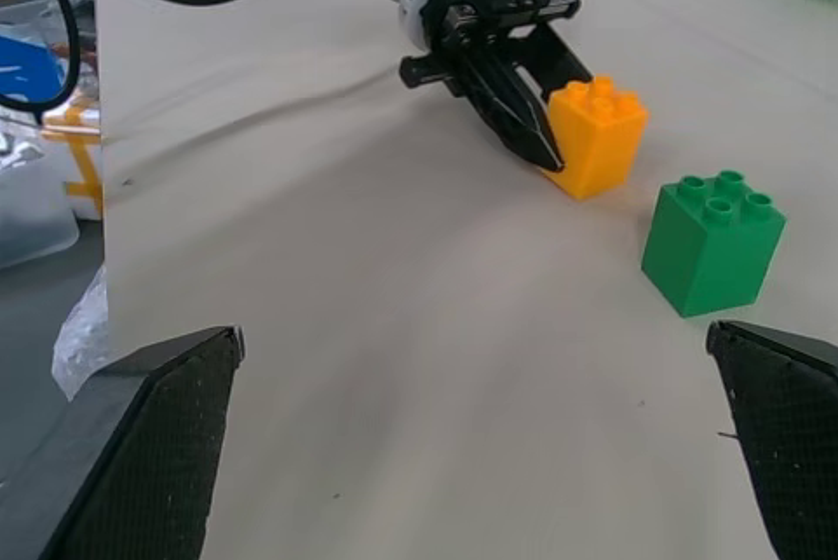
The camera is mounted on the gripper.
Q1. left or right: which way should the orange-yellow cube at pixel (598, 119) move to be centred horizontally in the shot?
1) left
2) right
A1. 1

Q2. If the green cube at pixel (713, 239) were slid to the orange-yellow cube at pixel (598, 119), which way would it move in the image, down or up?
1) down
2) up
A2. 2

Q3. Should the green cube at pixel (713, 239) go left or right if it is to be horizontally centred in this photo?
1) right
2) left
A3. 2

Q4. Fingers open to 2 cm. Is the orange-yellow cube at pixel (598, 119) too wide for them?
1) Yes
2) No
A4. 1

